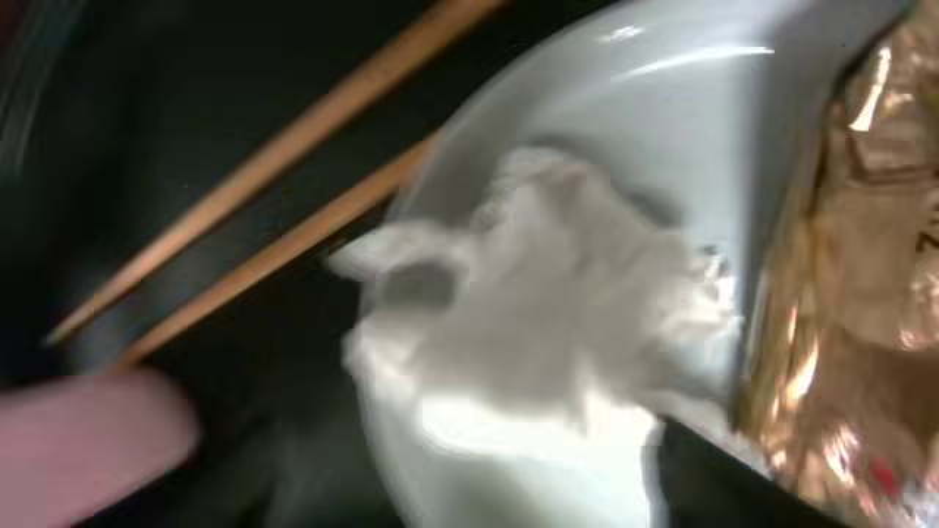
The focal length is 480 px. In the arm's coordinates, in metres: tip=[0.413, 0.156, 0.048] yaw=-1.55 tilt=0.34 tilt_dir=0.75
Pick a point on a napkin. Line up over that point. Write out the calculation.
Napkin: at (543, 310)
Spot straight below the gripper: (502, 352)
Offset right in the picture ≈ 0.011 m
Offset up in the picture ≈ 0.014 m
Picture right, in the arm's axes = (cos(yaw), sin(yaw)) = (cos(-1.55), sin(-1.55)) = (0.021, -1.000)
Picture up, in the arm's axes = (-sin(yaw), cos(yaw)) = (1.000, 0.021)
Move = offset right × picture right + offset up × picture up = 0.011 × (0.021, -1.000) + 0.014 × (1.000, 0.021) = (0.014, -0.011) m
Target = tip + move = (0.413, 0.156) + (0.014, -0.011) = (0.427, 0.145) m
Distance to move = √(0.014² + (-0.011)²) = 0.018 m
Lined up before moving (within 0.02 m)? 0.018 < 0.02, so yes
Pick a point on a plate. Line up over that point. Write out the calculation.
Plate: at (660, 88)
Spot straight below the gripper: (502, 352)
Offset right in the picture ≈ 0.039 m
Offset up in the picture ≈ 0.072 m
Picture right, in the arm's axes = (cos(yaw), sin(yaw)) = (cos(-1.55), sin(-1.55)) = (0.021, -1.000)
Picture up, in the arm's axes = (-sin(yaw), cos(yaw)) = (1.000, 0.021)
Move = offset right × picture right + offset up × picture up = 0.039 × (0.021, -1.000) + 0.072 × (1.000, 0.021) = (0.073, -0.037) m
Target = tip + move = (0.413, 0.156) + (0.073, -0.037) = (0.486, 0.119) m
Distance to move = √(0.073² + (-0.037)²) = 0.082 m
Lined up before moving (within 0.02 m)? 0.082 ≥ 0.02, so no
